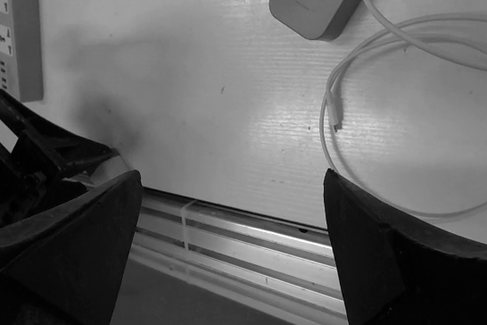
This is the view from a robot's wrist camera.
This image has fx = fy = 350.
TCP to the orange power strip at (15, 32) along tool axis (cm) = 27.5
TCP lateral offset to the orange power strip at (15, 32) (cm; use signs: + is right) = -26.7
